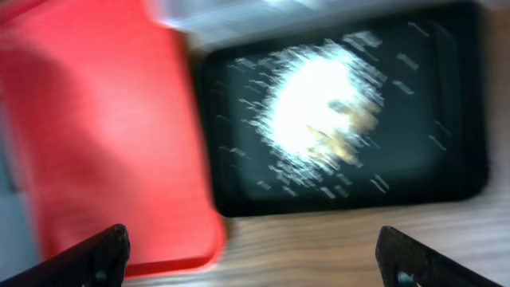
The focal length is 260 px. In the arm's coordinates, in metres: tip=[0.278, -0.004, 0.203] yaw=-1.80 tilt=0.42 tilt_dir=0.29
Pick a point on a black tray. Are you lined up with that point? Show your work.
Black tray: at (424, 158)
Where the gripper would land: (292, 161)
Error right in the image ≈ 0.137 m
Error up in the image ≈ 0.007 m
Image right, in the arm's axes = (cos(yaw), sin(yaw)) = (cos(-1.80), sin(-1.80)) = (-0.227, -0.974)
Image up, in the arm's axes = (-sin(yaw), cos(yaw)) = (0.974, -0.227)
Move = error right × image right + error up × image up = 0.137 × (-0.227, -0.974) + 0.007 × (0.974, -0.227) = (-0.024, -0.135) m
Goal = tip + move = (0.278, -0.004) + (-0.024, -0.135) = (0.254, -0.139) m
Distance to move = √((-0.024)² + (-0.135)²) = 0.137 m
Lined up (within 0.02 m)? 0.137 ≥ 0.02, so no
